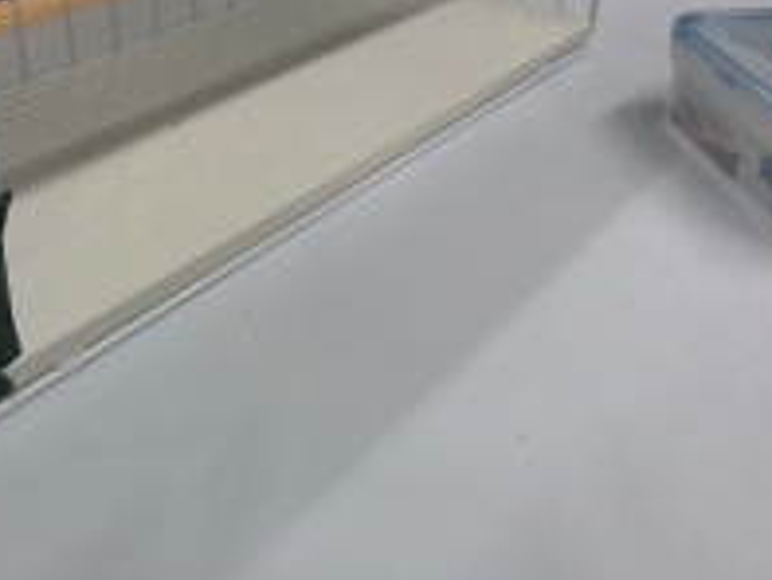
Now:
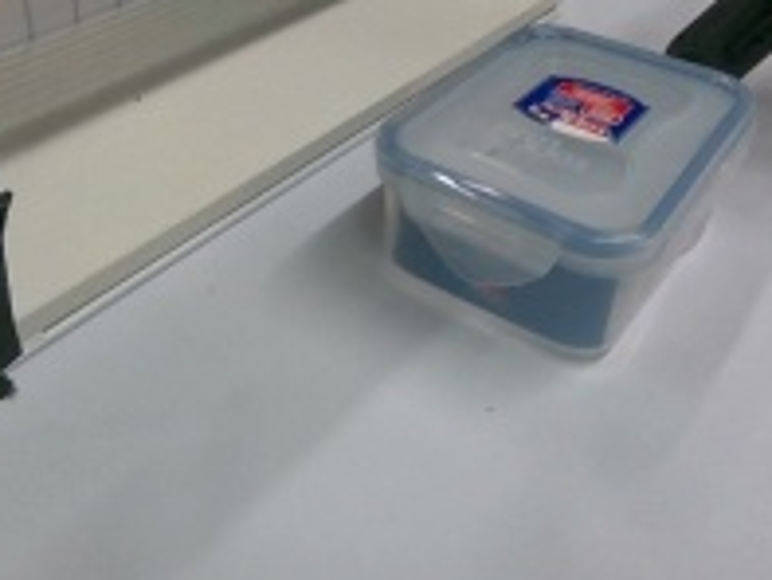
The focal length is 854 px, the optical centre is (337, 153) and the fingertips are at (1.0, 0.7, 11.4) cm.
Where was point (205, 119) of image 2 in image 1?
[242, 146]
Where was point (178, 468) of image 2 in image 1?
[211, 486]
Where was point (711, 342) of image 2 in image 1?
[744, 369]
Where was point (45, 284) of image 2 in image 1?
[86, 303]
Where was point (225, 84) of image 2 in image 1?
[261, 111]
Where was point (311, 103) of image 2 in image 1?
[345, 132]
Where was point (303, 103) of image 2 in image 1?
[338, 132]
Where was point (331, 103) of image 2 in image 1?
[362, 133]
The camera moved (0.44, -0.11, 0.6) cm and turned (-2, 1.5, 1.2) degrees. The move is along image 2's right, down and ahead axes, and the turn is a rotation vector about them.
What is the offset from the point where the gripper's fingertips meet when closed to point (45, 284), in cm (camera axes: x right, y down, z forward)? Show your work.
Match in image 1: (86, 303)
Lens distortion: small
Corrected for the turn = (86, 303) rotated by (2, -1.5, -1.2) degrees = (66, 279)
Shift in x = 66 − 45 = 21 px
Pixels from centre = 66 − 337 = -271 px
Depth = (focal length × move right − pixels from centre × move ahead) / shift = (854 × 0.44 − (-271) × 0.6) / 21 = (375.76 − (-162.6)) / 21 = 538.36 / 21 = 25.6 cm
Right of the camera = (x − centre x) × depth / focal length = (45 − 337) × 25.6 / 854 = -8.8 cm
Down from the camera = (y − centre y) × depth / focal length = (284 − 153) × 25.6 / 854 = 3.9 cm
Offset = (right, down, depth) − fingertips = (-8.8, 3.9, 25.6) − (1.0, 0.7, 11.4) = (-9.8, 3.2, 14.2) cm
Would closing now pinch that exact spot? no
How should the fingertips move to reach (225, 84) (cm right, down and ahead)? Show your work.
Match in image 1: (261, 111)
Lens distortion: small
Corrected for the turn = (261, 111) rotated by (2, -1.5, -1.2) degrees = (237, 83)
Shift in x = 237 − 225 = 12 px
Pixels from centre = 237 − 337 = -100 px
Depth = (focal length × move right − pixels from centre × move ahead) / shift = (854 × 0.44 − (-100) × 0.6) / 12 = (375.76 − (-60)) / 12 = 435.76 / 12 = 36.3 cm
Right of the camera = (x − centre x) × depth / focal length = (225 − 337) × 36.3 / 854 = -4.8 cm
Down from the camera = (y − centre y) × depth / focal length = (84 − 153) × 36.3 / 854 = -2.9 cm
Offset = (right, down, depth) − fingertips = (-4.8, -2.9, 36.3) − (1.0, 0.7, 11.4) = (-5.8, -3.6, 24.9) cm
Would closing now pinch that exact spot? no
